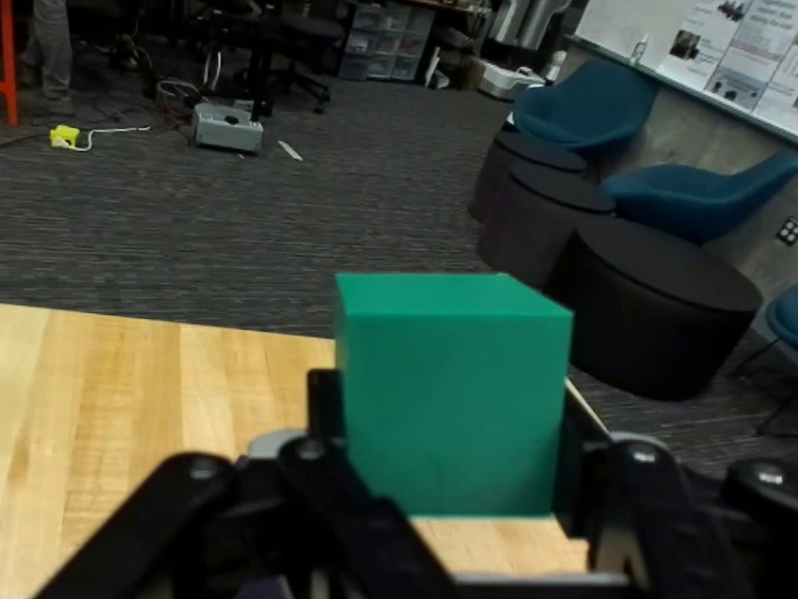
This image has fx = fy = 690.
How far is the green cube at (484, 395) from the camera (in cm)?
14.2
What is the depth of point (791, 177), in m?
2.712
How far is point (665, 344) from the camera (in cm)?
220.8
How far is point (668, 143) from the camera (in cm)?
362.1
